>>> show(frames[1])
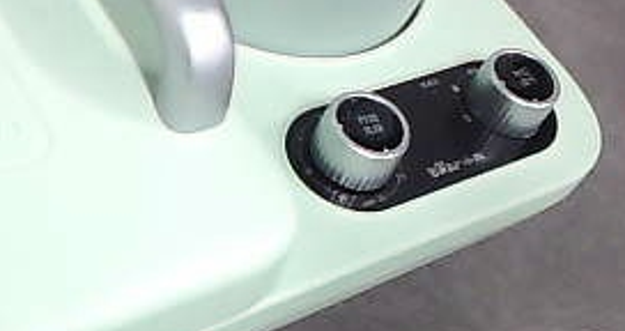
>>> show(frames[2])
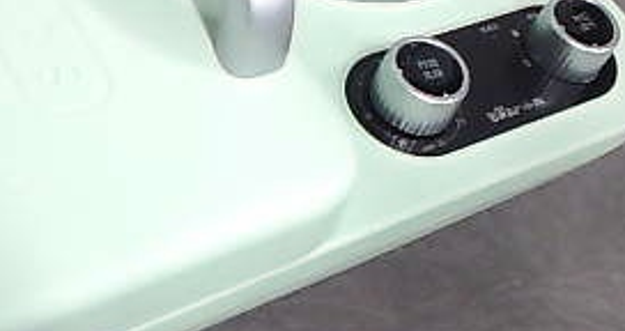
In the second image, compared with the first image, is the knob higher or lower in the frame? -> higher
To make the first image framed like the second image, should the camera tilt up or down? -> down
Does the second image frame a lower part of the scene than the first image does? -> yes
